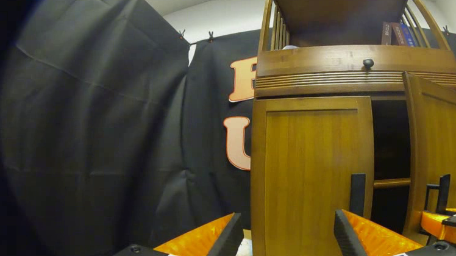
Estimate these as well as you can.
Q1. Please report the distance between the lens and the spot at pixel (387, 59). Report lengths in cm. Answer in JSON.
A1. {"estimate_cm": 33.0}

Q2. Looking at this photo, what's the depth of the spot at pixel (329, 192) in cm? Answer in JSON.
A2. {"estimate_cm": 36.3}

Q3. Estimate the distance between the camera and the spot at pixel (262, 254). Report lengths in cm. Answer in JSON.
A3. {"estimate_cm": 42.3}

Q4. Camera-wise, the spot at pixel (267, 54) or the spot at pixel (261, 212), which is closer? Answer in JSON.
A4. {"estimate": "spot at pixel (261, 212)"}

Q5. Camera-wise, the spot at pixel (267, 128) or the spot at pixel (184, 76), which is closer? Answer in JSON.
A5. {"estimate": "spot at pixel (267, 128)"}

Q6. Not the pixel distance, the real one: how far is the spot at pixel (184, 76) from the spot at pixel (329, 192) in cm? Answer in JSON.
A6. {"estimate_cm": 115.1}

Q7. Distance between the spot at pixel (267, 128) and the spot at pixel (267, 54) please
Report lengths in cm. Answer in JSON.
A7. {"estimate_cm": 24.0}

